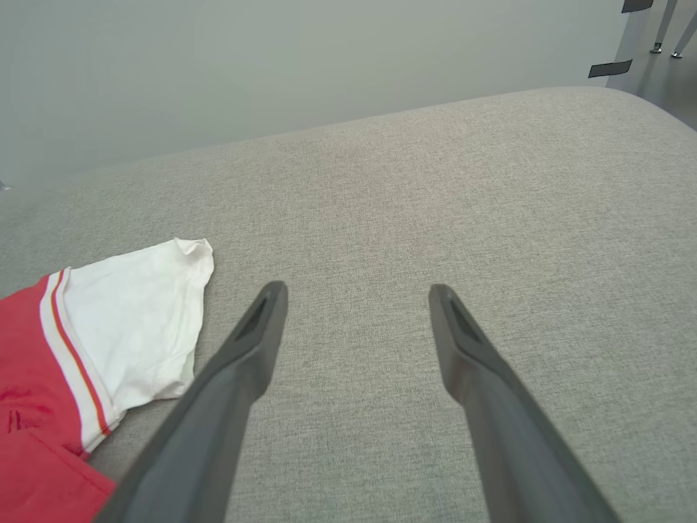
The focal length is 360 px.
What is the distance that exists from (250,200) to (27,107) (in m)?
0.585

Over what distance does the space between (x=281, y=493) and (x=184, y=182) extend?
301 mm

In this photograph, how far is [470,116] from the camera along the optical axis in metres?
0.377

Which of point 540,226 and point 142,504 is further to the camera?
point 540,226

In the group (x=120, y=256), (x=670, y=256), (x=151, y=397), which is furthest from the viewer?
(x=120, y=256)

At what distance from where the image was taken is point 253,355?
8.0cm

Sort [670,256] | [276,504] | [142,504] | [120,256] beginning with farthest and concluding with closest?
[120,256]
[670,256]
[276,504]
[142,504]

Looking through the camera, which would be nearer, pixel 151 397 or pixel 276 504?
pixel 276 504

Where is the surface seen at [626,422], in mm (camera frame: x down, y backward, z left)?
(76, -166, -132)

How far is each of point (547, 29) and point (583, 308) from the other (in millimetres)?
521

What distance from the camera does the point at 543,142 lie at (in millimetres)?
320

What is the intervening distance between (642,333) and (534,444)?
18.3 centimetres

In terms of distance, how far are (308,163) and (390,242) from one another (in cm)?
14.0

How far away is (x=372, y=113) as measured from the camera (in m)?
0.614

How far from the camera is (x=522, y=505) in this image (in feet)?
0.180

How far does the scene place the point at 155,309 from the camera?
24.1cm

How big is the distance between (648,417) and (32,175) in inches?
38.46

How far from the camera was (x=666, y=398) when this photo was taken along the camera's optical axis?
169mm

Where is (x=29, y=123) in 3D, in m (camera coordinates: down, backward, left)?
(-0.249, -0.610, 0.574)

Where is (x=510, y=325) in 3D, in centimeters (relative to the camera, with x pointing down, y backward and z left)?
(3.6, -20.4, -9.2)

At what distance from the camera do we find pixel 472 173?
0.297 metres

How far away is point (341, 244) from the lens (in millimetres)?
260

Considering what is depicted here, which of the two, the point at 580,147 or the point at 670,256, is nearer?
the point at 670,256
